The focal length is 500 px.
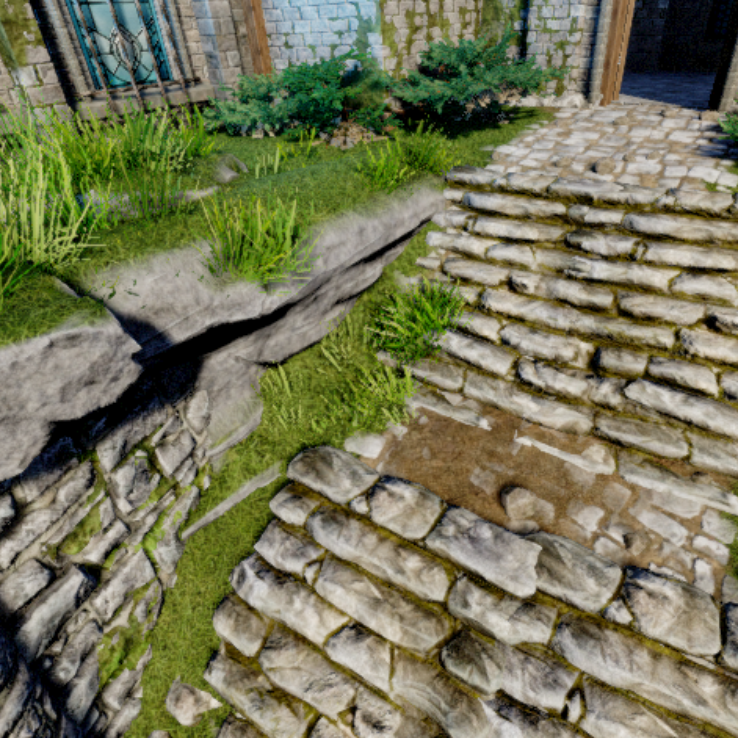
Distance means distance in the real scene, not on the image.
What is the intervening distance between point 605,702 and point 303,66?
933 centimetres

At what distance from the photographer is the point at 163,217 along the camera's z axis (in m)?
4.99

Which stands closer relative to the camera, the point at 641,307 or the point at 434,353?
the point at 641,307

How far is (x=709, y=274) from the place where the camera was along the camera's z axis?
520 cm

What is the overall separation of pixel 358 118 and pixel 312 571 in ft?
23.5

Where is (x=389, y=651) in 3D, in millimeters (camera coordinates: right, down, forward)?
(191, 2339, 4375)

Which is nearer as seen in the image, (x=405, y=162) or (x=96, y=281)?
(x=96, y=281)

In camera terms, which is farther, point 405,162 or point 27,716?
point 405,162

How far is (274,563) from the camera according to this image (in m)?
5.00

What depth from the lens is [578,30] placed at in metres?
7.95

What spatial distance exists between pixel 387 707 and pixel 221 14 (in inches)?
384

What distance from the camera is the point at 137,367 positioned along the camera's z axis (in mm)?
3573

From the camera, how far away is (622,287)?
18.0 feet

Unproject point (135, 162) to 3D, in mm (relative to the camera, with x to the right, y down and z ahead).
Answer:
(-2567, -2317, 5631)

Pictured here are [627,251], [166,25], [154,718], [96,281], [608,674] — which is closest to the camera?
[608,674]

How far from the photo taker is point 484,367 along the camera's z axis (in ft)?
18.4

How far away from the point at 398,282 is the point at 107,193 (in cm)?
334

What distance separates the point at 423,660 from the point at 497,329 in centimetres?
337

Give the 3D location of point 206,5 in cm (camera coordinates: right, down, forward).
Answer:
(-261, -589, 792)

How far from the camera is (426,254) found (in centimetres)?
659

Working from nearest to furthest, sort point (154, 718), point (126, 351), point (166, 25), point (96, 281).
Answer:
point (126, 351)
point (96, 281)
point (154, 718)
point (166, 25)

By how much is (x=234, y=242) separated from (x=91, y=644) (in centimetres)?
362

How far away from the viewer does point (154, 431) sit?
5.03 m
